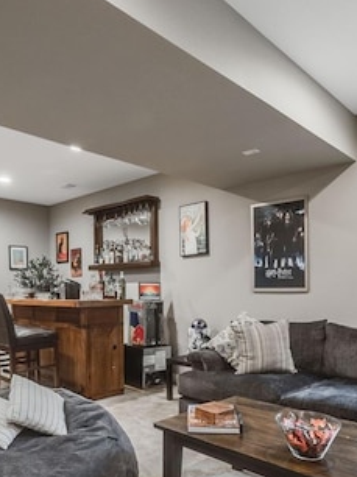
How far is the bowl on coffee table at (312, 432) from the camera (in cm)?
168.7
